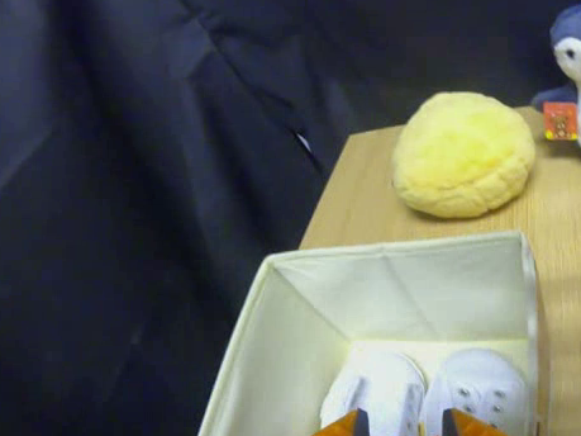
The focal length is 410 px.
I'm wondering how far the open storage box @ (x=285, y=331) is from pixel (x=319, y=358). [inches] 2.1 inches
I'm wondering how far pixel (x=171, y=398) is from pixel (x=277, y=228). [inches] 21.0 inches
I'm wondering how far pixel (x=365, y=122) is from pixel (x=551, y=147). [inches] 20.0 inches
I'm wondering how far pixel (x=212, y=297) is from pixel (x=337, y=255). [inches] 27.3 inches
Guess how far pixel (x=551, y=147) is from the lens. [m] 0.445 meters
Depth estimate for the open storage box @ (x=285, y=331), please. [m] 0.309 meters
